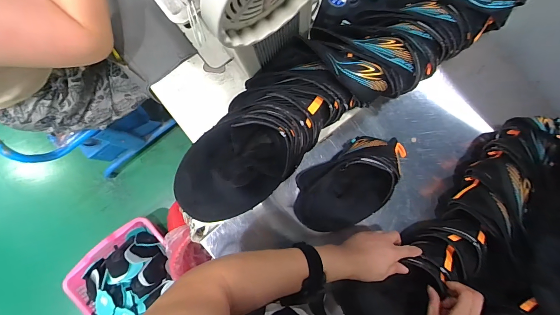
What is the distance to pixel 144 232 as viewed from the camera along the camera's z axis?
118.5cm

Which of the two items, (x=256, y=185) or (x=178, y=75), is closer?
(x=256, y=185)

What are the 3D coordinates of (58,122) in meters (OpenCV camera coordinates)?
(-0.512, -0.080, 0.707)

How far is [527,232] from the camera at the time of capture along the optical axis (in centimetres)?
53.9

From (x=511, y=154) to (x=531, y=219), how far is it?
0.121 meters

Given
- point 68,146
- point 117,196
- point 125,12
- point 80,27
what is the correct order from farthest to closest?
point 117,196, point 68,146, point 125,12, point 80,27

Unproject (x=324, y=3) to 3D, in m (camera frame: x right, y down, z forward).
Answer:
(0.072, -0.250, 0.496)

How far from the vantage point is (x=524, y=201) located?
54.5 cm

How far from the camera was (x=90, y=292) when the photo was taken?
1088mm

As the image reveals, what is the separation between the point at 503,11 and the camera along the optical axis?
0.522 meters

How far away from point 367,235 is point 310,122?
20.8 centimetres

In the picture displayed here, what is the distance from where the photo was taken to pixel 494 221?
0.520 m

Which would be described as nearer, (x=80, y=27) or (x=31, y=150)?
(x=80, y=27)

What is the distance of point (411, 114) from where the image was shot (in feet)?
2.153

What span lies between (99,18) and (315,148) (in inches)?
17.19

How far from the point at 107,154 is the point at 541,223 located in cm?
122.9

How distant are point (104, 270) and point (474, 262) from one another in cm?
115.4

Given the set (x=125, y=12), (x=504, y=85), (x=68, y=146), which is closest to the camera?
(x=125, y=12)

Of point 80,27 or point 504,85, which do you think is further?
point 504,85

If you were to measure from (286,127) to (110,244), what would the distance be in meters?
0.994

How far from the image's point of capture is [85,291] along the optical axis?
111.3 cm

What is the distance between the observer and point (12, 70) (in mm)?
550

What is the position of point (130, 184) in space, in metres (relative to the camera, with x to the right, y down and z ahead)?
(-0.665, 0.119, 1.353)
